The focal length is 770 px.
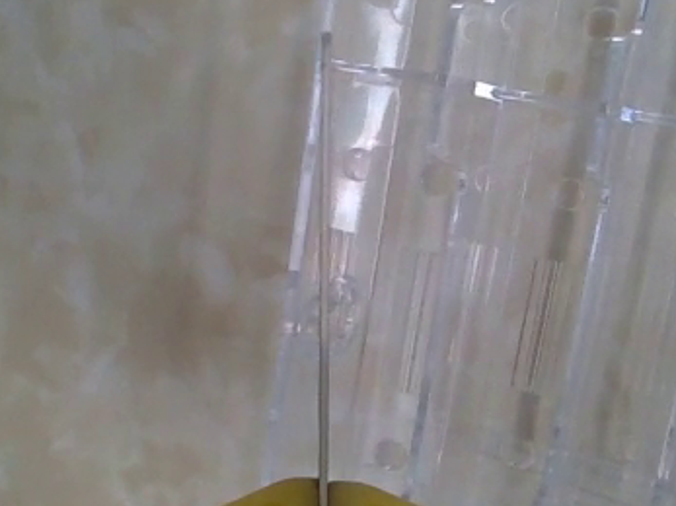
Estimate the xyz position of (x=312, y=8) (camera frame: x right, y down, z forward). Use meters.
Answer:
(-0.008, -0.075, 0.234)

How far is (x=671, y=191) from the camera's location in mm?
204

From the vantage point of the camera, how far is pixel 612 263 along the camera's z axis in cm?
21.2

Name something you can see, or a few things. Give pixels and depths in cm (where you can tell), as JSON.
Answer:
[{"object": "thin card", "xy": [322, 257], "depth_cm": 23.9}, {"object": "clear plastic rack", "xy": [585, 257]}]

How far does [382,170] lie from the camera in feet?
0.761

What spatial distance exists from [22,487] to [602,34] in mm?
267

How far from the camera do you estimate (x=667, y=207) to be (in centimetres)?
20.5

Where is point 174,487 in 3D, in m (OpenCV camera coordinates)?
(-0.059, 0.084, 0.275)

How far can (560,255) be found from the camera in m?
0.217

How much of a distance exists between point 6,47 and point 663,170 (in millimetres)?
229

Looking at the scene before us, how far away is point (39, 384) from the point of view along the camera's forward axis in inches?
11.53

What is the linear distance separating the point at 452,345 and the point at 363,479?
0.055m

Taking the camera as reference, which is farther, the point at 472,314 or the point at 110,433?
the point at 110,433

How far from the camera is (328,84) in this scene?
0.235 meters

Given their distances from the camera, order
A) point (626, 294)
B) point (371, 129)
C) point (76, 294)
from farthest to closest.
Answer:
point (76, 294) → point (371, 129) → point (626, 294)

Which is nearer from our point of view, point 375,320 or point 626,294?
point 626,294

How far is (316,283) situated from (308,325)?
14mm

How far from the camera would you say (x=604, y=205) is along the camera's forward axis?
0.211 metres
